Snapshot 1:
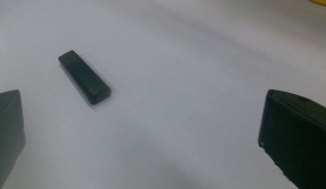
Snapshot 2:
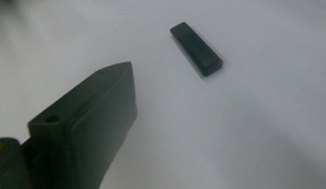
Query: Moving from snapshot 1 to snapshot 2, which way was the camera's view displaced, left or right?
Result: left
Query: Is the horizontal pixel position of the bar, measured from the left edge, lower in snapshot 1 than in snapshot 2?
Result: yes
